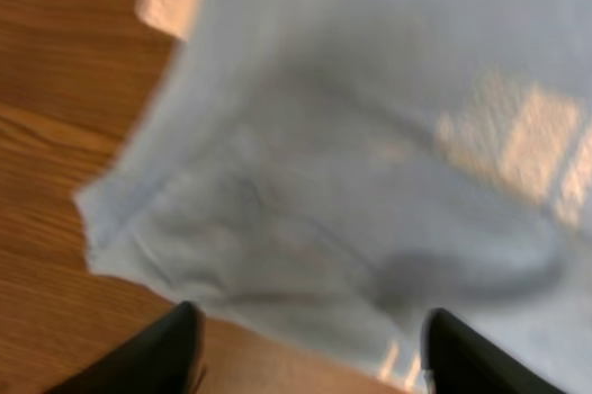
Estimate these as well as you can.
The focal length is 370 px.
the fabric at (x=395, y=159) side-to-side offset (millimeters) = right 40
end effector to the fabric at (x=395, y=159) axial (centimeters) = 10
